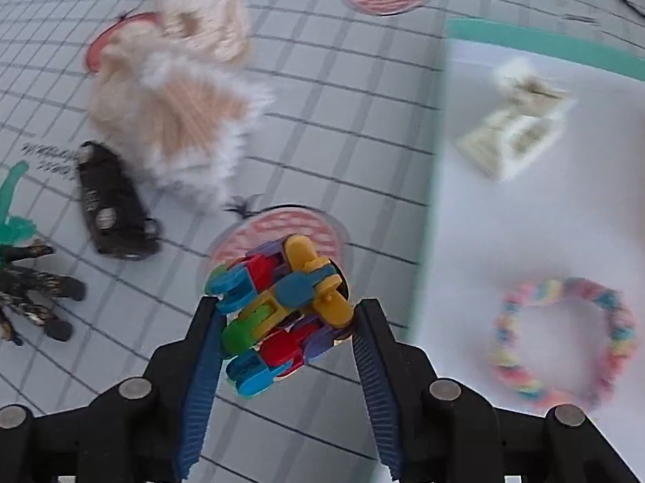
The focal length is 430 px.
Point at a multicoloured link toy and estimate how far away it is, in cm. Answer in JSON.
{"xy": [290, 297], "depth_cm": 11.0}
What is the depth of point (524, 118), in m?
0.164
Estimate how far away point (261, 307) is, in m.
0.111
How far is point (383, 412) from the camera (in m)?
0.083
